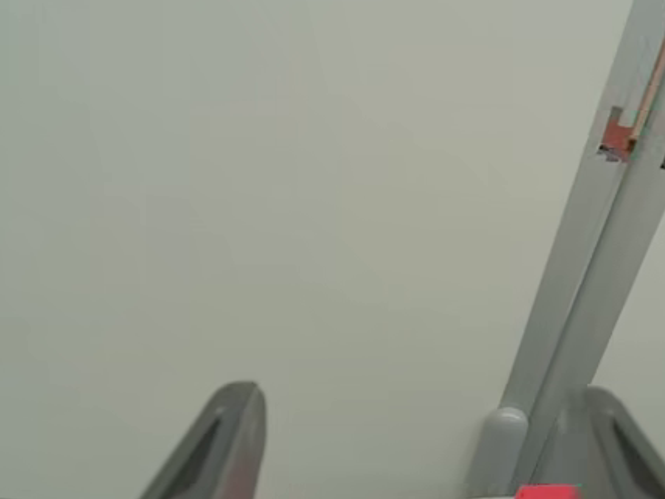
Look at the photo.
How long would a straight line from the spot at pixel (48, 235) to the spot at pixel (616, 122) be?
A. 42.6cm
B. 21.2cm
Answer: A
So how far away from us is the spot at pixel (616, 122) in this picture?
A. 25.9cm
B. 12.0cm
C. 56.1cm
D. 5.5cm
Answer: C
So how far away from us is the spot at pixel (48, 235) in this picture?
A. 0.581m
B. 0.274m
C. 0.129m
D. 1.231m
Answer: A
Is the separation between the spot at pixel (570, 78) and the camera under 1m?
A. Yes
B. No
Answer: A
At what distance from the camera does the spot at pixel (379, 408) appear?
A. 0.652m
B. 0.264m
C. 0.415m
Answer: A
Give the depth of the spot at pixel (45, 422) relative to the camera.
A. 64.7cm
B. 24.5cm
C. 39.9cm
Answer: A
